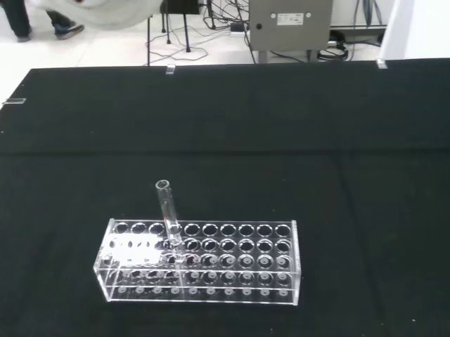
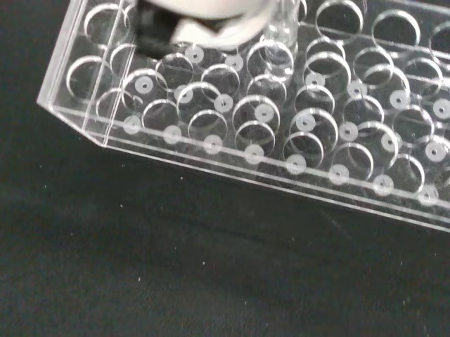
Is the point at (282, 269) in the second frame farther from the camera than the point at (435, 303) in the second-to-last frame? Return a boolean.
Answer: false
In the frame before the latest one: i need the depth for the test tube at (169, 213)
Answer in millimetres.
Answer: 531 mm
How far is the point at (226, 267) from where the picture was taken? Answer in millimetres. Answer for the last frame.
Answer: 231 mm
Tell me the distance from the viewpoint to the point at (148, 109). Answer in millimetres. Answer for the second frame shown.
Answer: 246 mm
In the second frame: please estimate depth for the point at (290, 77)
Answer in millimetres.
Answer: 248 mm
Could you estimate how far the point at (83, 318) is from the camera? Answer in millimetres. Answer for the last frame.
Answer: 227 mm
